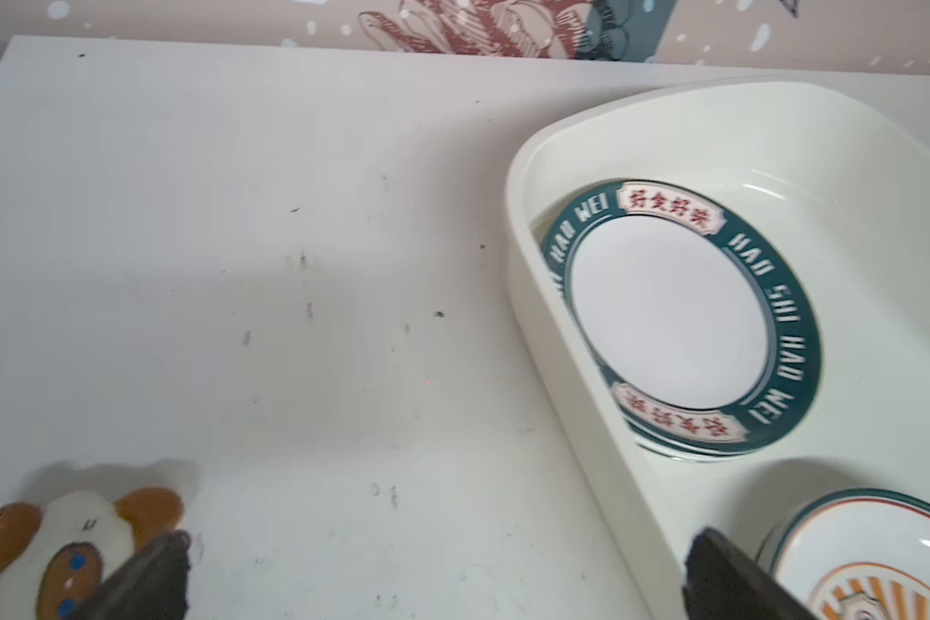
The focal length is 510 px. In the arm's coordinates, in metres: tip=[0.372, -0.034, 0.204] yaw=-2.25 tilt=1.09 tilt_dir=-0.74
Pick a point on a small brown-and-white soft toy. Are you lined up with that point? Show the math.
Small brown-and-white soft toy: pixel (26, 573)
Where the gripper would land, going straight down: (377, 618)
Gap right in the picture ≈ -0.145 m
Gap up in the picture ≈ 0.013 m
Picture right, in the arm's axes = (cos(yaw), sin(yaw)) = (cos(-2.25), sin(-2.25)) = (-0.628, -0.778)
Picture up, in the arm's axes = (-sin(yaw), cos(yaw)) = (0.778, -0.628)
Move = gap right * picture right + gap up * picture up = -0.145 * (-0.628, -0.778) + 0.013 * (0.778, -0.628) = (0.101, 0.105) m
Goal = tip + move = (0.372, -0.034) + (0.101, 0.105) = (0.473, 0.071) m
Length of the move = sqrt(0.101^2 + 0.105^2) = 0.146 m
Lined up (within 0.02 m)? 0.146 >= 0.02, so no
